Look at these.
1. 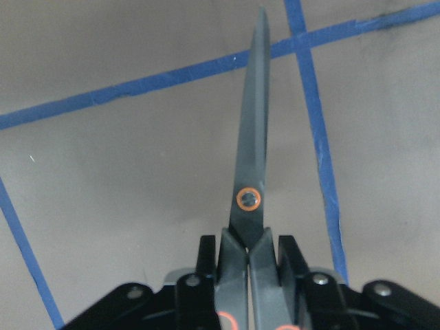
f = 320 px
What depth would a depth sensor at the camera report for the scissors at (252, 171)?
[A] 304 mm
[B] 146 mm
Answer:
[B] 146 mm
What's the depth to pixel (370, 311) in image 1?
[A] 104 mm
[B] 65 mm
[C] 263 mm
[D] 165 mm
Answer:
[A] 104 mm
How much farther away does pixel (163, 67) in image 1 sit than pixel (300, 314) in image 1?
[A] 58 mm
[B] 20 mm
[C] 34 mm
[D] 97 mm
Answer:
[D] 97 mm
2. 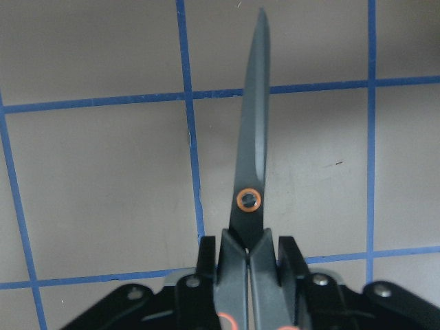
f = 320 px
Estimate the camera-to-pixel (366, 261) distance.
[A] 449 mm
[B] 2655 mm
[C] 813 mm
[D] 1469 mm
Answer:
[A] 449 mm
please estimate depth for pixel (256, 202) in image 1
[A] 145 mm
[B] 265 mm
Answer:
[A] 145 mm
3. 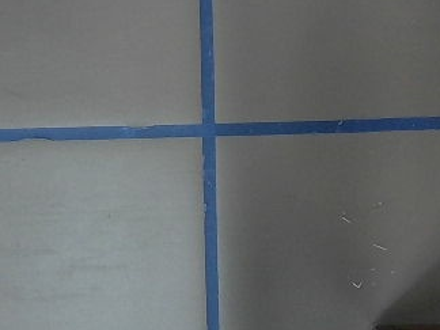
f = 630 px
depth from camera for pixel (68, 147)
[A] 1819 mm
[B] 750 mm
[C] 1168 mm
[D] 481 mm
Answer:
[D] 481 mm
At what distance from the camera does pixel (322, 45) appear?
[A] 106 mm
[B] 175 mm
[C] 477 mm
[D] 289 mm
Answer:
[C] 477 mm
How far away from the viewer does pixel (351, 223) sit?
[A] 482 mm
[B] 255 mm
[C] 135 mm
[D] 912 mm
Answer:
[A] 482 mm
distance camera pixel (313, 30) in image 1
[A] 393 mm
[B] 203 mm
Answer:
[B] 203 mm
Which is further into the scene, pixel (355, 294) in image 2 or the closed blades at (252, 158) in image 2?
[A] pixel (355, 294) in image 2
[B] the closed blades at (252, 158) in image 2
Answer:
[B] the closed blades at (252, 158) in image 2
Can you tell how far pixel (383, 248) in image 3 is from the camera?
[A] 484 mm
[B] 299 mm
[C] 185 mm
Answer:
[A] 484 mm
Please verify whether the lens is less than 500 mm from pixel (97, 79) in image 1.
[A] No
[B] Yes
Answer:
[B] Yes
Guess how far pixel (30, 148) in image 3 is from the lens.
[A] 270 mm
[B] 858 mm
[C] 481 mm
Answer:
[C] 481 mm
